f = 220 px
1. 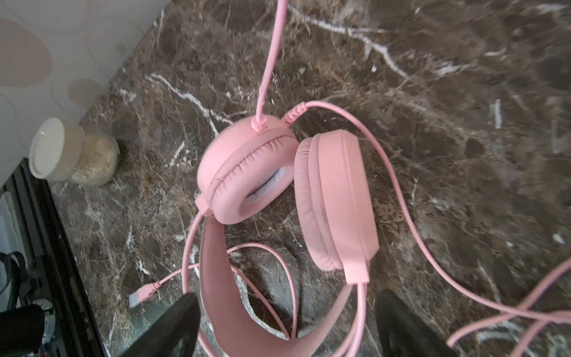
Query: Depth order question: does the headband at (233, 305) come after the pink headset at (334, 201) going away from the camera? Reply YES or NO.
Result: YES
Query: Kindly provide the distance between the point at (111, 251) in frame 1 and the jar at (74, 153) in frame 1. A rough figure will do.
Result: 0.14 metres
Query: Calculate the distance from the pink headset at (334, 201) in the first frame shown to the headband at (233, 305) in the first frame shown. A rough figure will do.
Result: 0.16 metres
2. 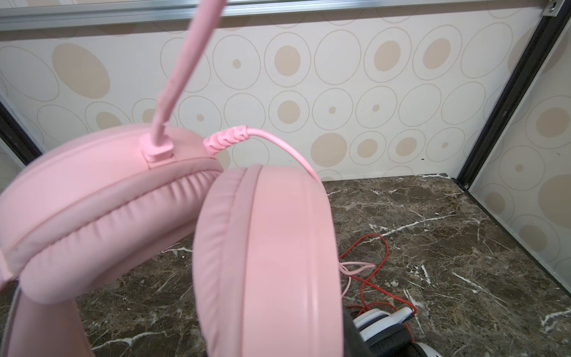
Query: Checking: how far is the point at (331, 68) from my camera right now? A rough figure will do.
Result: 0.50 metres
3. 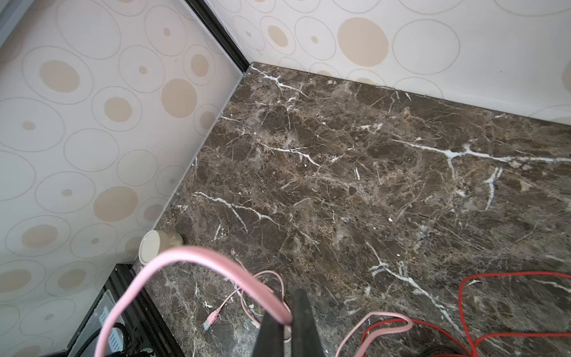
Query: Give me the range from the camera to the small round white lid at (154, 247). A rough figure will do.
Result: 0.54 metres
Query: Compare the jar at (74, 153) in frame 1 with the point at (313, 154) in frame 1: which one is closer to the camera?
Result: the point at (313, 154) in frame 1
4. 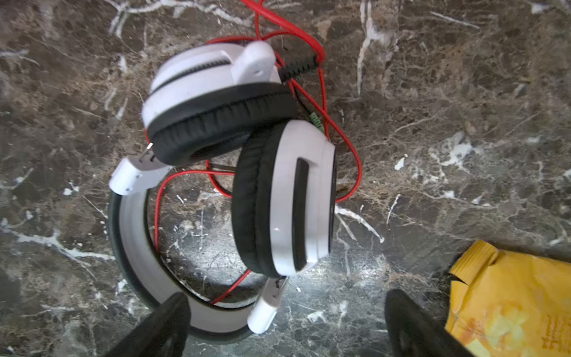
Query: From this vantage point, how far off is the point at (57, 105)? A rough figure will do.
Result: 0.24 metres
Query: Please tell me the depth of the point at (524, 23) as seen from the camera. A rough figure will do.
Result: 0.17 metres
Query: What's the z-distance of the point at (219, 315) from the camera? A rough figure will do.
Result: 0.22 metres
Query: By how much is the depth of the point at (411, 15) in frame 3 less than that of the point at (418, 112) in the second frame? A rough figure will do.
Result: 0.24 metres
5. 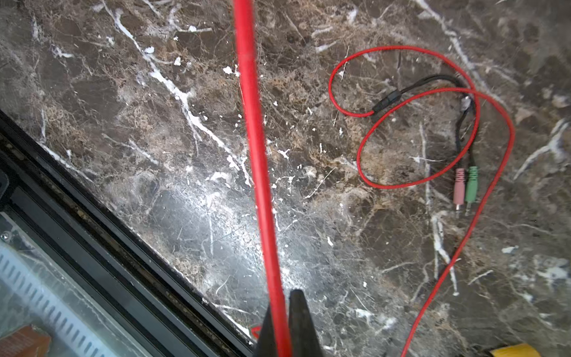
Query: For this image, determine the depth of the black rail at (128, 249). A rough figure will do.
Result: 0.28 metres
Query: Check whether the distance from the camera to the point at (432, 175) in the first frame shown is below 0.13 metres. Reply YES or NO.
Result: NO
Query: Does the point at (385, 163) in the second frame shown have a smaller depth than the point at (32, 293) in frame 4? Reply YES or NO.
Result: NO
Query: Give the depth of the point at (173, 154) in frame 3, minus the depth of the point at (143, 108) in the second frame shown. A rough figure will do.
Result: 0.17 metres
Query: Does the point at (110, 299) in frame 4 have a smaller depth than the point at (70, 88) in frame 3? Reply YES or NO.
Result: YES
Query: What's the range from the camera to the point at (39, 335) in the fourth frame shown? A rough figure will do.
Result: 0.28 metres
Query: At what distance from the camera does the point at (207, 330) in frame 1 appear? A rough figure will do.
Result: 0.26 metres
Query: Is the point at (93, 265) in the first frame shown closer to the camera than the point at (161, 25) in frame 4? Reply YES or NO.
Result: NO
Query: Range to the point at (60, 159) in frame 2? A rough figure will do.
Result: 0.09 metres
